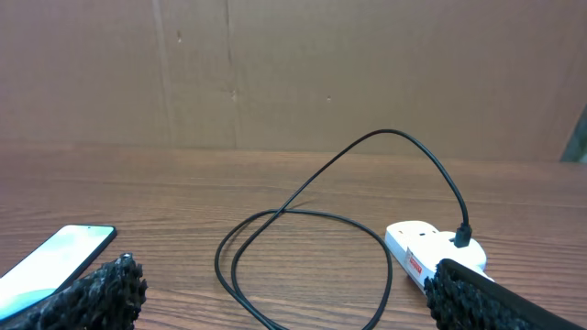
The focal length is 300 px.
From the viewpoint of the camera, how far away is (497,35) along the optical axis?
516mm

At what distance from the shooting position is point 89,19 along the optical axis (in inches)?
22.56

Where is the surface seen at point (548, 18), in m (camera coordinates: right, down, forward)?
(0.437, -0.246, 0.500)

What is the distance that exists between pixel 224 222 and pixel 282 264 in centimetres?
11.6

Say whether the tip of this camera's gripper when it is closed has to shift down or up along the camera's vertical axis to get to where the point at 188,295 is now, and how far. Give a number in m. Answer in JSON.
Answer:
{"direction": "down", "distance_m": 0.101}

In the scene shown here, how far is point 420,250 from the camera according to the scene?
0.954ft

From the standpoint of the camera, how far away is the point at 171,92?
0.616 metres

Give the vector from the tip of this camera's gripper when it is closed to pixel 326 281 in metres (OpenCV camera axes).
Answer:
(0.039, 0.093, 0.228)

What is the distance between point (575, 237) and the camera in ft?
1.272

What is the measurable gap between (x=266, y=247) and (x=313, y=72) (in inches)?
13.94

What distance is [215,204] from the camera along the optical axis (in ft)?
1.493

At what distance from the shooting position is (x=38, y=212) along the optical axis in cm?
43.8

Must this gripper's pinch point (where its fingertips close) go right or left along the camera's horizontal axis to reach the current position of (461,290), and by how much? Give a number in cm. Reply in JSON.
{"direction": "right", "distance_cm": 4.6}

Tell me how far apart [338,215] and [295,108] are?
26.5cm

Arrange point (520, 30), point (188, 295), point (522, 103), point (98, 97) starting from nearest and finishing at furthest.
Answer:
1. point (188, 295)
2. point (520, 30)
3. point (522, 103)
4. point (98, 97)

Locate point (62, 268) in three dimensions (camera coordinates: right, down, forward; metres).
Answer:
(-0.254, 0.116, 0.328)

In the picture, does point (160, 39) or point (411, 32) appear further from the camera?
point (160, 39)

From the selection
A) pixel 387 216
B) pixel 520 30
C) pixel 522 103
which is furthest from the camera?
pixel 522 103

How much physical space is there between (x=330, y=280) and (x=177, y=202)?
26.9 centimetres

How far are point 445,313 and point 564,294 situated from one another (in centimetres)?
33.7

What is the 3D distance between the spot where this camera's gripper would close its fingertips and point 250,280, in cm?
25.1

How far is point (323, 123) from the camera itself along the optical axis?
611 mm

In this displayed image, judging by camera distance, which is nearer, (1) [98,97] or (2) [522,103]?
(2) [522,103]

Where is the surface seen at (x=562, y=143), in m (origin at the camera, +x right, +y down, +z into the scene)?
(0.536, -0.041, 0.580)

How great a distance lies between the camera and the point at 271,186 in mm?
507

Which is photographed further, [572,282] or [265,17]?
[265,17]

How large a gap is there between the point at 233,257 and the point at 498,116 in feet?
1.829
